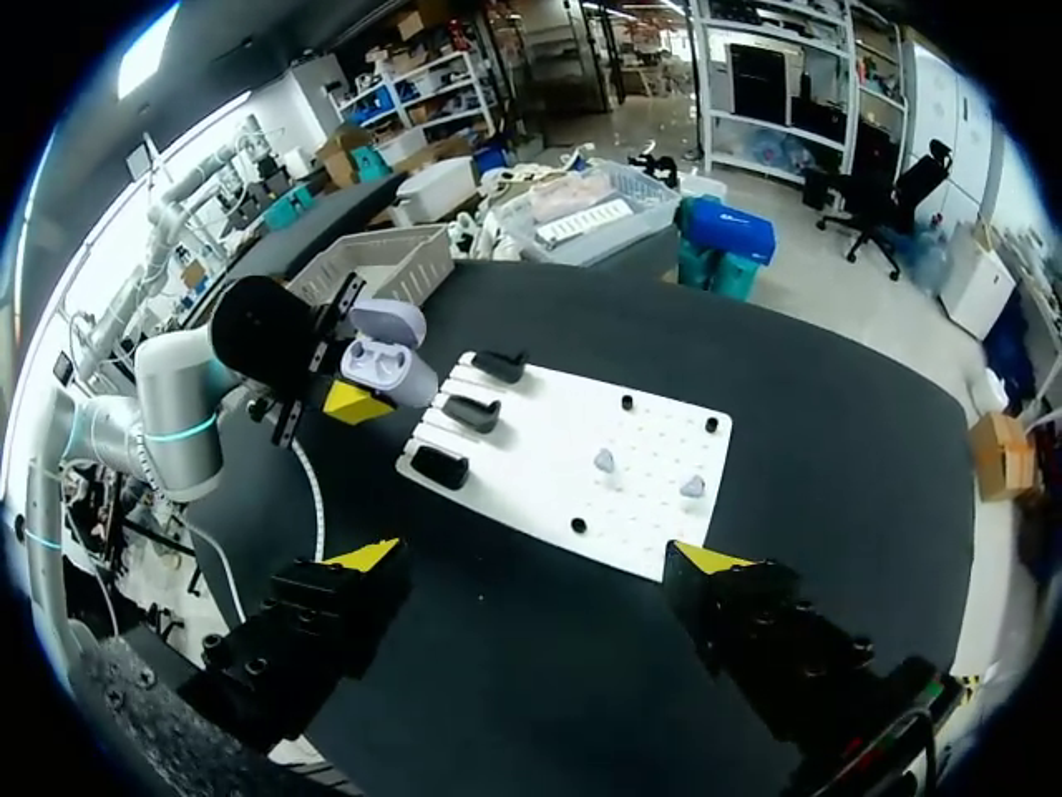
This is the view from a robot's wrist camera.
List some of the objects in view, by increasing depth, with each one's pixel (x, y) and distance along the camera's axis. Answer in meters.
- white pegboard: [606, 474]; 0.288 m
- black plastic clip: [450, 472]; 0.295 m
- black plastic clip: [482, 419]; 0.308 m
- black plastic clip: [506, 369]; 0.337 m
- white plastic basket: [405, 264]; 0.424 m
- white plastic basket: [652, 205]; 0.676 m
- blue box: [712, 224]; 0.986 m

